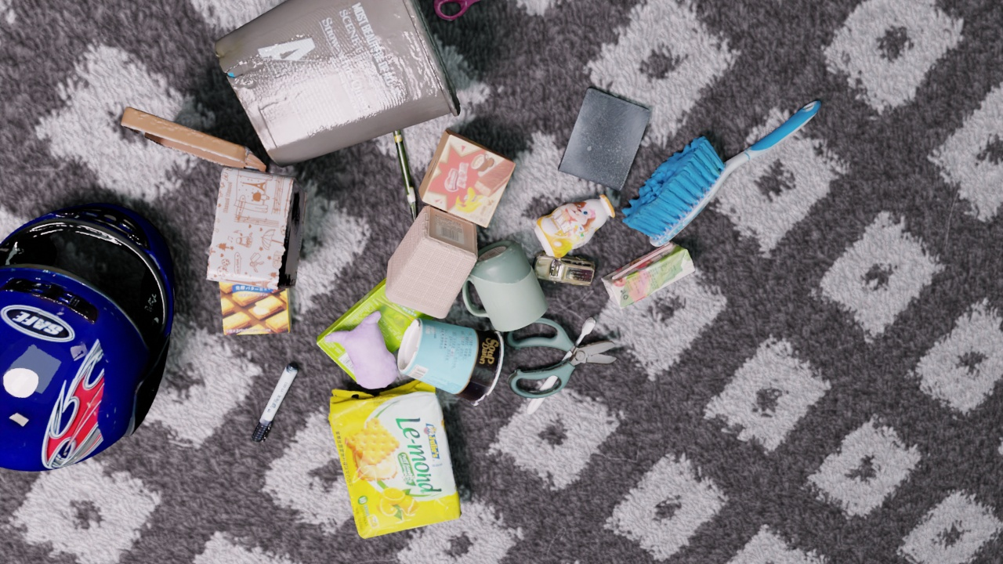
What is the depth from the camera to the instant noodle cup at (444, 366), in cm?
99.3
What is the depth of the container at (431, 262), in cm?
94.4
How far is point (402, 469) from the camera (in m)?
1.024
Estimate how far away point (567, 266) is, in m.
1.010
